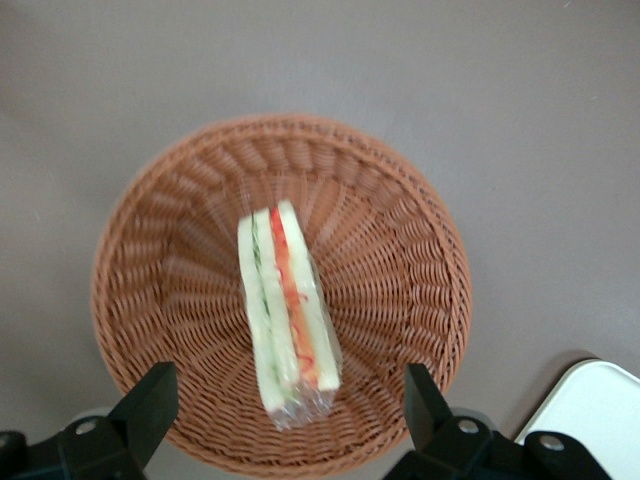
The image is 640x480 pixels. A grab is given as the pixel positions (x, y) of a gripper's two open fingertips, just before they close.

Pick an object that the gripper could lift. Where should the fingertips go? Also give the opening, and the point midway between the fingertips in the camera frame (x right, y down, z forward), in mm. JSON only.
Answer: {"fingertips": [[234, 325], [336, 296]], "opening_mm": 70, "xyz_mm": [-25, 44, 257]}

